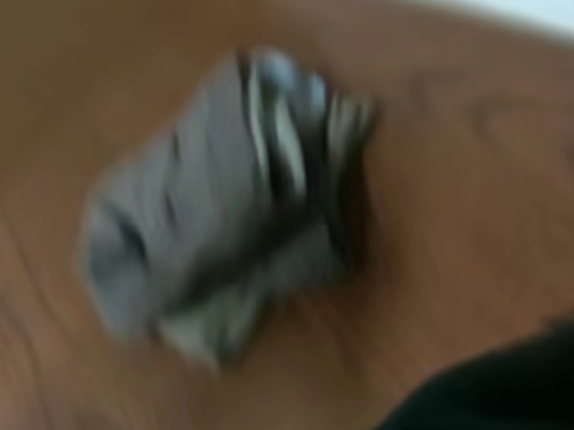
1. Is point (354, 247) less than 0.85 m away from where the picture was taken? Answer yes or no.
yes
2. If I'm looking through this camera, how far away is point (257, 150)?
0.554 m, roughly.
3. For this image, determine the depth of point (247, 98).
Approximately 0.591 m.
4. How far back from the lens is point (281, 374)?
0.511 m or so.
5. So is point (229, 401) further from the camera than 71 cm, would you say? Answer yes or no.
no
